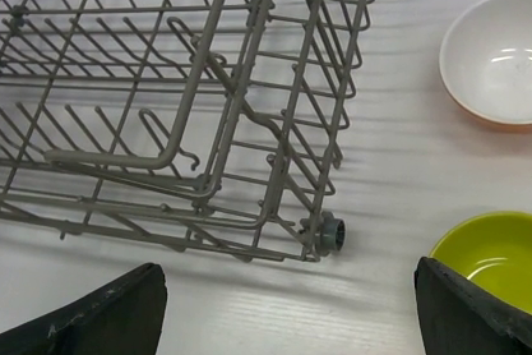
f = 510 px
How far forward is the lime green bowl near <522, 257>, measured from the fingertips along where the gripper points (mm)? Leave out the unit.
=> 123
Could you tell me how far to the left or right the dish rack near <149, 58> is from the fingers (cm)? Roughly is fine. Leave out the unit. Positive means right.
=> -16
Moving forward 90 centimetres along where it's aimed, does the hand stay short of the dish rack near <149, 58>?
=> No
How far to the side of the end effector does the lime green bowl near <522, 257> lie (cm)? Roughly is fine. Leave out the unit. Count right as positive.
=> 16
